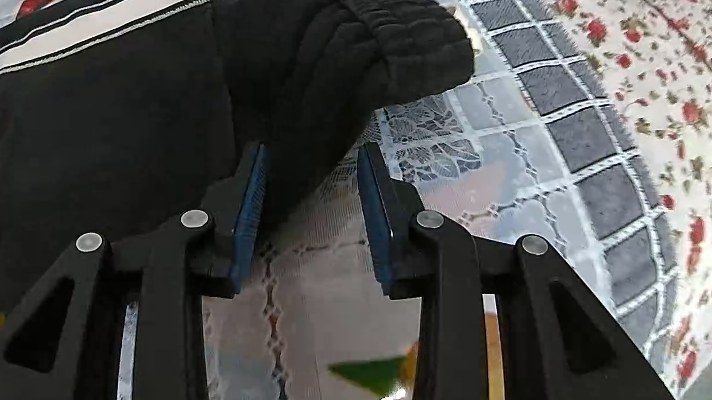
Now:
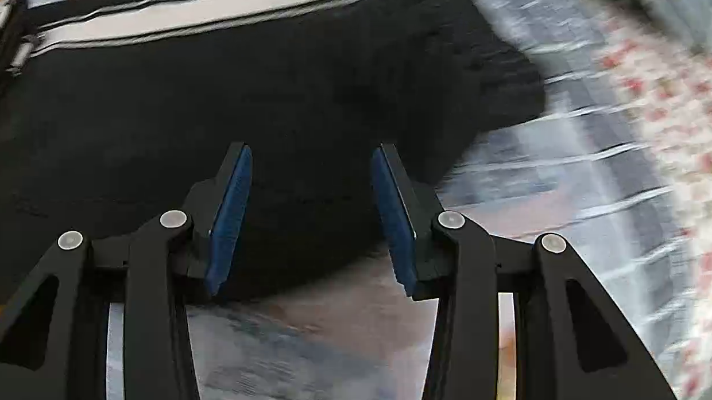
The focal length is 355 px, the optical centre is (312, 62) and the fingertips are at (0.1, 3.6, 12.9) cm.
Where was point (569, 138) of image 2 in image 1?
[514, 99]
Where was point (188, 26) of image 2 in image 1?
[109, 31]
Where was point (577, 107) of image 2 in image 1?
[526, 60]
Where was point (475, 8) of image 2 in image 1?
out of view
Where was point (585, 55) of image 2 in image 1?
[538, 0]
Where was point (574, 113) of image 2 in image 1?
[520, 69]
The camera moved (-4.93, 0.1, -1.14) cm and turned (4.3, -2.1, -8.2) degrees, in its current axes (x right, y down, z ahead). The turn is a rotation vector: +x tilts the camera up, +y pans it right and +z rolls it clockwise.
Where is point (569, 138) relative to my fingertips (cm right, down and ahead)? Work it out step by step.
In image 1: (514, 99)
Lens distortion: too large to triangulate
Depth by eye ≈ 17.6 cm
Right of the camera ≈ 16.1 cm
Down from the camera ≈ 4.7 cm
Offset = (right, down, depth) − fingertips = (16.1, 4.7, 17.6) − (0.1, 3.6, 12.9) = (16.0, 1.1, 4.7) cm
Would closing now pinch that exact spot? no
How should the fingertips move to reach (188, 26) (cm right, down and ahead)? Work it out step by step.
In image 1: (109, 31)
Lens distortion: too large to triangulate
Depth by eye ≈ 24.4 cm
Right of the camera ≈ -8.9 cm
Down from the camera ≈ -2.6 cm
Offset = (right, down, depth) − fingertips = (-8.9, -2.6, 24.4) − (0.1, 3.6, 12.9) = (-9.0, -6.2, 11.5) cm
Would closing now pinch that exact spot? no
